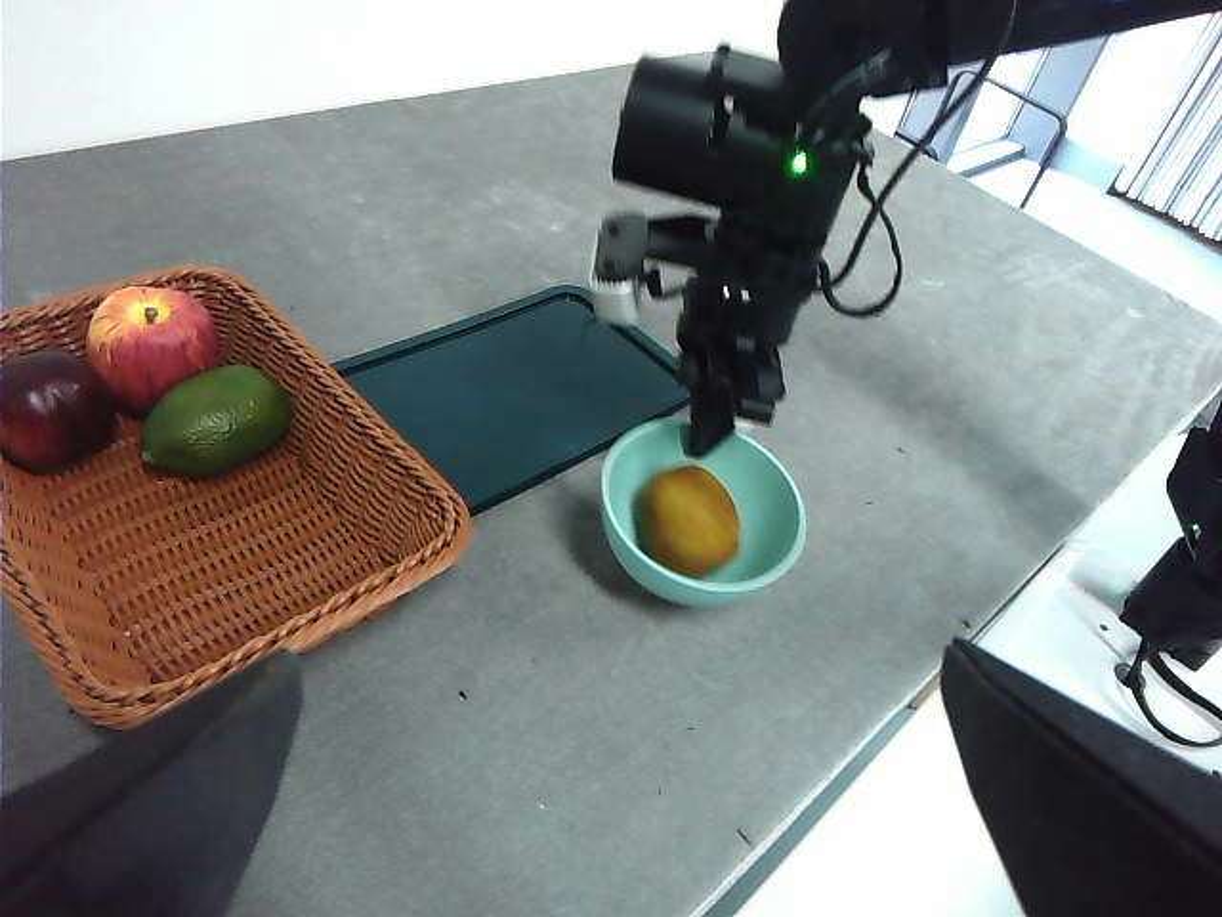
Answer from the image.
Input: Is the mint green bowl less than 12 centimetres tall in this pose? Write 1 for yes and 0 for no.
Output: 1
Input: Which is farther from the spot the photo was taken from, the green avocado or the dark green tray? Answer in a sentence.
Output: That's the dark green tray.
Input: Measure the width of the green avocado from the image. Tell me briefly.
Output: Somewhere near 5.3 centimetres.
